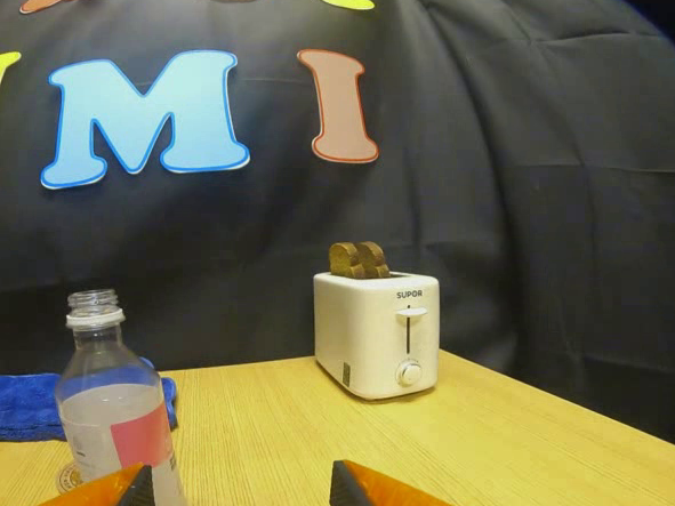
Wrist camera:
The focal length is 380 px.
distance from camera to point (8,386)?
The depth is 0.313 m.
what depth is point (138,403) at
That's 0.135 m.
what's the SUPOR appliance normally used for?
toasting bread
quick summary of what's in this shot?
A white toaster with two slices of bread and an uncapped clear bottle sit on a wooden table, with a blue cloth at the left and colourful letters on a black backdrop behind.
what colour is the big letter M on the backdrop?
The letter M is light blue.
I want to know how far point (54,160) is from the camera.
0.453 m.
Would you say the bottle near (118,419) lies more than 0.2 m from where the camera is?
No.
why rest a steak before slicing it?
Resting it helps the meat hold on to its juices when it's cut.
